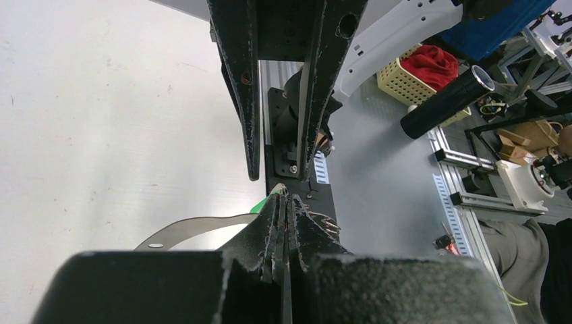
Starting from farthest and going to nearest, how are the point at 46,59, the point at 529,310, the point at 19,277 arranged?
the point at 529,310
the point at 46,59
the point at 19,277

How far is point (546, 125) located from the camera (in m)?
2.740

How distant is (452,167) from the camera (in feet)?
2.617

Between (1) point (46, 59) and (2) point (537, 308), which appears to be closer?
(1) point (46, 59)

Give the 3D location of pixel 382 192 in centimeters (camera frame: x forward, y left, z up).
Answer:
(62.2, -19.6, -5.9)

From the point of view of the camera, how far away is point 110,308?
3.0 centimetres

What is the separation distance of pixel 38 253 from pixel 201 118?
0.277 meters

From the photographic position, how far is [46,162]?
0.354m

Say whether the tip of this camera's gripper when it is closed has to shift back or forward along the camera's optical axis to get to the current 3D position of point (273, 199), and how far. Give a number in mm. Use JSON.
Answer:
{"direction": "back", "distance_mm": 18}

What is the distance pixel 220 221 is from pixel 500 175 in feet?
2.866

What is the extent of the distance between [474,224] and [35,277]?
2.785 ft

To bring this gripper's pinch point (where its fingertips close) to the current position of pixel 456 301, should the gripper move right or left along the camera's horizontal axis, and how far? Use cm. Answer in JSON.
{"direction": "right", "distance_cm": 1.9}

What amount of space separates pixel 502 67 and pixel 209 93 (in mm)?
3632

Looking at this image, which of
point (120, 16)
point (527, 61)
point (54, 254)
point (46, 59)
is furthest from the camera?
point (527, 61)

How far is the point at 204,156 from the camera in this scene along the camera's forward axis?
460 millimetres

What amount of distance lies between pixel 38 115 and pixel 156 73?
6.91 inches

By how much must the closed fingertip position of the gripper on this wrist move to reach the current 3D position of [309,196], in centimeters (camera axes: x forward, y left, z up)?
(37.2, -3.7, -3.9)

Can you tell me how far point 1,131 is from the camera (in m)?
0.347

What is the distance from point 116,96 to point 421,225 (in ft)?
2.058

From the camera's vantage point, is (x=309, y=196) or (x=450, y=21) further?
(x=309, y=196)

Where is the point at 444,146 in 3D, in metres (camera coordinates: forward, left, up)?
(0.816, -0.432, 0.049)

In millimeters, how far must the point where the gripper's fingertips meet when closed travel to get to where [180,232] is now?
292

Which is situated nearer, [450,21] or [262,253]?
[262,253]

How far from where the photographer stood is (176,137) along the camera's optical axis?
0.453 metres

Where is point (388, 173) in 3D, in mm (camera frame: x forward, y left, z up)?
(661, -223, -21)

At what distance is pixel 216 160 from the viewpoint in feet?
1.534

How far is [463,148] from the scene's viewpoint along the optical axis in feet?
8.600
